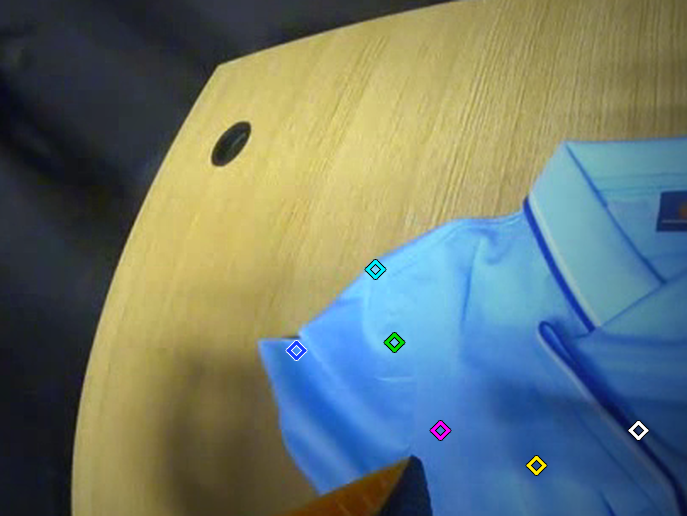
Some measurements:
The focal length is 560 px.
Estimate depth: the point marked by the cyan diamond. Roughly 33.4 cm.
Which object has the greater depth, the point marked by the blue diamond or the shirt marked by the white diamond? The point marked by the blue diamond is the farther one.
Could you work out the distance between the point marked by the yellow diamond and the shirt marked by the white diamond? ~5.1 cm
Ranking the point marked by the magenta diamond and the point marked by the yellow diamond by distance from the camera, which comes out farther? The point marked by the magenta diamond is further away.
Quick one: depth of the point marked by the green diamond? Approximately 30.8 cm.
